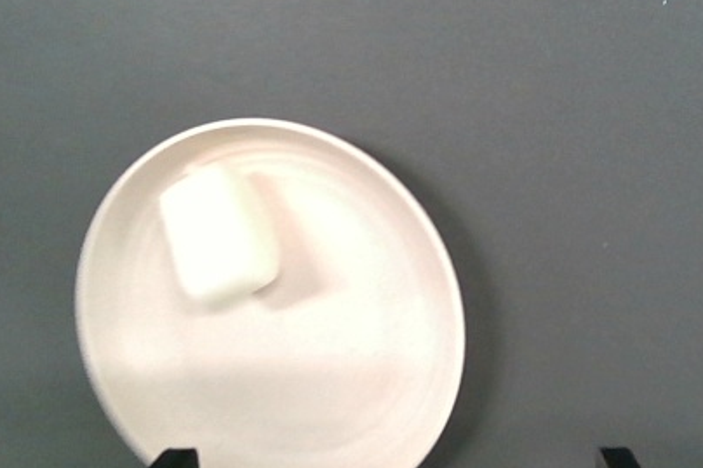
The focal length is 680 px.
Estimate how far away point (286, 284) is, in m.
0.332
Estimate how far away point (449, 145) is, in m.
0.315
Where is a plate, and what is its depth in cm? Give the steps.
Position in the image: (310, 388)
Opposite edges: (103, 202), (440, 435)
Apparent size = √((440 - 103)² + (435 - 202)²) = 410 px
Actual size ≈ 19.5 cm
Distance = focal length × actual size / apparent size = 680 × 19.5 / 410 = 32.3 cm
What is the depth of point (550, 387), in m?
0.323
